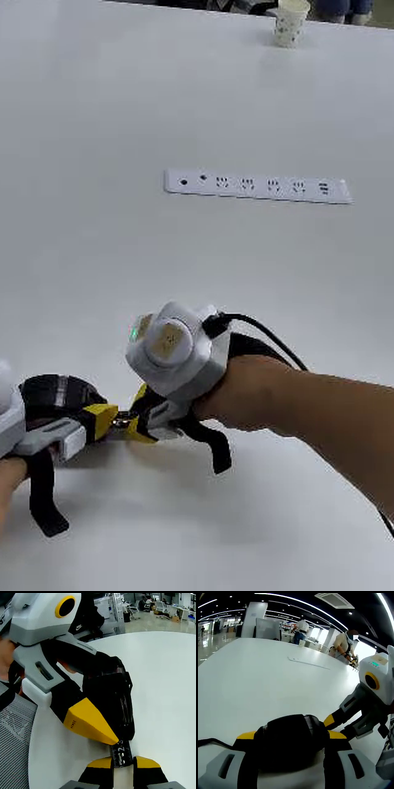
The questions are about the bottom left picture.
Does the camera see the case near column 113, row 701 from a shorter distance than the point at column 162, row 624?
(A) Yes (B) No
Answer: (A) Yes
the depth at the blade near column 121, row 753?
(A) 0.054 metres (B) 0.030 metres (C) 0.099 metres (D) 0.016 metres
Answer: (C) 0.099 metres
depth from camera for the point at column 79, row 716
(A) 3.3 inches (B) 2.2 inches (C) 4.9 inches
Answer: (A) 3.3 inches
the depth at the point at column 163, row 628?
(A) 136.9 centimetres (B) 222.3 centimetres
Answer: (B) 222.3 centimetres
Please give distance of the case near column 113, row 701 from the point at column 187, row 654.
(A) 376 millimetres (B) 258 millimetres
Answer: (B) 258 millimetres
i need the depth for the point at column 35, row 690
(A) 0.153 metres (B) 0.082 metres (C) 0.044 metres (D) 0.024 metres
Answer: (B) 0.082 metres
